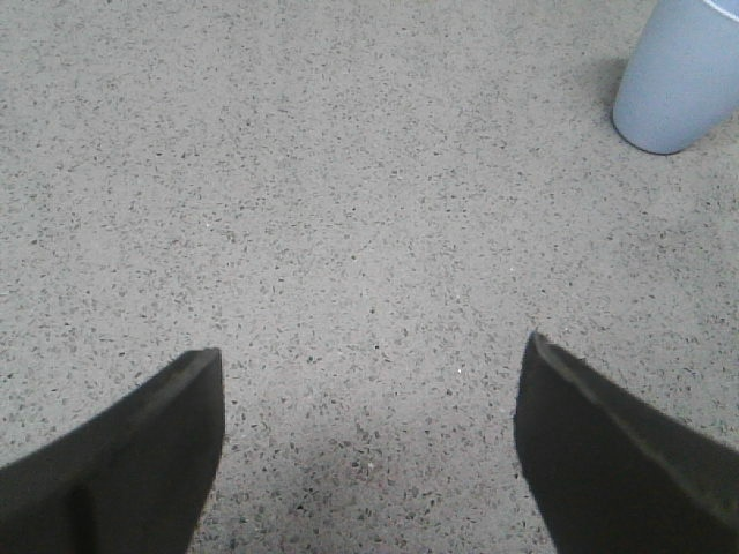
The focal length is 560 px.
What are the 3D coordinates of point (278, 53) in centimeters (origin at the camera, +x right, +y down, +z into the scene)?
(-6.2, -13.4, 38.4)

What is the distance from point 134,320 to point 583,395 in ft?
0.770

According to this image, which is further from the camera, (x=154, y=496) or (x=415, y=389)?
(x=415, y=389)

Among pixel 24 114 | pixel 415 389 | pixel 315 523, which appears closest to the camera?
pixel 315 523

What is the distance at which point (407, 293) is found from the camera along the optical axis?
29.7 cm

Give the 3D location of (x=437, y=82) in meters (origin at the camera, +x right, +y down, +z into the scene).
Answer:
(0.045, -0.115, 0.387)

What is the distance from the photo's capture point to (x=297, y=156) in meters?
0.338

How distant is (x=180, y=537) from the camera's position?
93 mm

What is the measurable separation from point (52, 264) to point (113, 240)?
30 mm

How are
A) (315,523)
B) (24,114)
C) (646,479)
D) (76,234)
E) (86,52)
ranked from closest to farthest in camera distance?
(646,479) → (315,523) → (76,234) → (24,114) → (86,52)

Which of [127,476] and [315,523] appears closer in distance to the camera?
[127,476]

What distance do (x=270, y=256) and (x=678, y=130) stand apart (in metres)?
0.256

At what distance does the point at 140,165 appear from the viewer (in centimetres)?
32.1

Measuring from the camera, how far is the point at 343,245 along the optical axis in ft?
1.012

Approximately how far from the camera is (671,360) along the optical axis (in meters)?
0.294

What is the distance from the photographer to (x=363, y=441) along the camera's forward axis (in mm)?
255

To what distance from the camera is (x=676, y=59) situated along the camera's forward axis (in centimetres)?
31.4

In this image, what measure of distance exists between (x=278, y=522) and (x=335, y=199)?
0.169 metres

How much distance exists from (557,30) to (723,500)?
1.412 feet

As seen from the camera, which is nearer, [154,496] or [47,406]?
[154,496]

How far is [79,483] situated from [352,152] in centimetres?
29.2

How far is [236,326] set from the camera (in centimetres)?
27.7

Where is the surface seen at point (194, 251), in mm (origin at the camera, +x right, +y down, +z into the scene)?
(-92, 0, 296)
